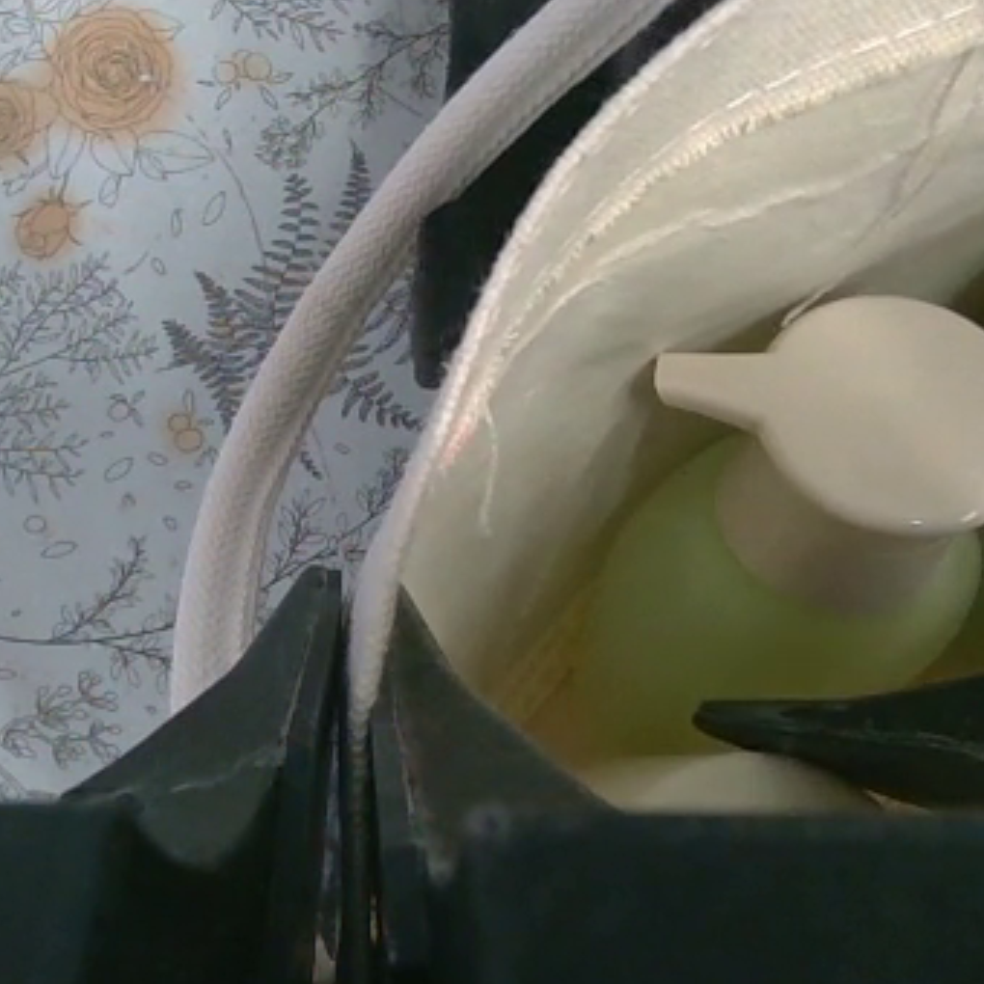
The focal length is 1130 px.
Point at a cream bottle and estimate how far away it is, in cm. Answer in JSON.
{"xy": [800, 562], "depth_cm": 21.0}
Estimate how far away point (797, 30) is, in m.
0.121
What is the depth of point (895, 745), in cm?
18.5
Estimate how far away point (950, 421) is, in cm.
19.1
